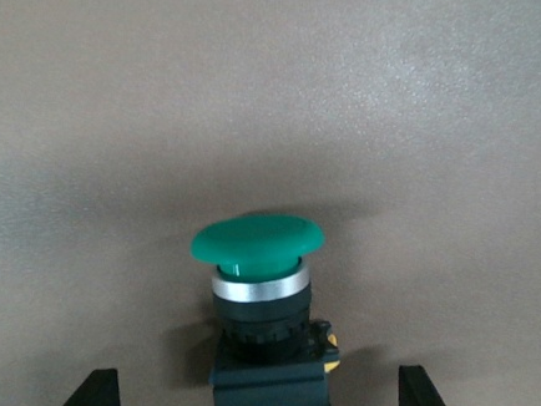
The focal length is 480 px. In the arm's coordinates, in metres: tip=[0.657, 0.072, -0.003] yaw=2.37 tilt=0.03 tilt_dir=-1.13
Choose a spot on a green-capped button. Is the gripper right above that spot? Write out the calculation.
Green-capped button: at (263, 336)
Going straight down, the gripper lands at: (259, 376)
Offset right in the picture ≈ 0.003 m
Offset up in the picture ≈ 0.020 m
Picture right, in the arm's axes = (cos(yaw), sin(yaw)) = (cos(2.37), sin(2.37)) = (-0.717, 0.697)
Picture up, in the arm's axes = (-sin(yaw), cos(yaw)) = (-0.697, -0.717)
Move = offset right × picture right + offset up × picture up = 0.003 × (-0.717, 0.697) + 0.020 × (-0.697, -0.717) = (-0.016, -0.012) m
Goal = tip + move = (0.657, 0.072) + (-0.016, -0.012) = (0.641, 0.060) m
Distance to move = √((-0.016)² + (-0.012)²) = 0.02000 m
Lined up (within 0.02 m)? 0.02000 ≥ 0.02, so no
